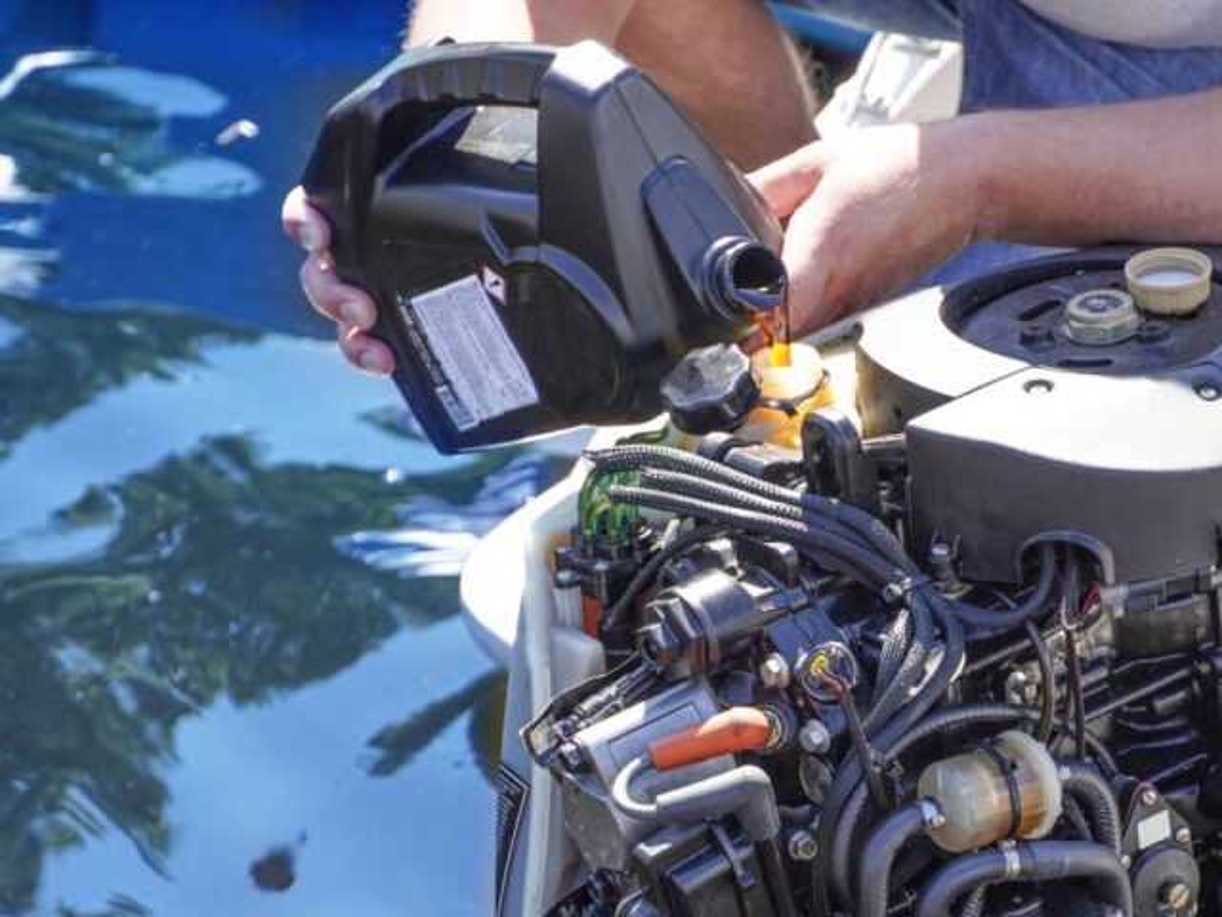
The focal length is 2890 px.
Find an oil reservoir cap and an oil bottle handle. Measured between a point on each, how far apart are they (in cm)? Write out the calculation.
Oil reservoir cap: at (711, 390), depth ≈ 152.6 cm
Oil bottle handle: at (400, 119), depth ≈ 163.1 cm
Gap in the image plane ≈ 23.8 cm
Depth gap = 163.1 − 152.6 = 10.5 cm
Straight-line distance = √(gap in the image plane² + depth gap²) = √(23.8² + 10.5²) = 26.0 cm
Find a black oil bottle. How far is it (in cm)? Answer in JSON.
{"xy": [537, 237], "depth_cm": 158.8}
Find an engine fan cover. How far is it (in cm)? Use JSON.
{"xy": [1150, 407], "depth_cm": 145.3}
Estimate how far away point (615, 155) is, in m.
1.53
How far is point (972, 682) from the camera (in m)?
1.45
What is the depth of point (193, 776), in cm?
203.4
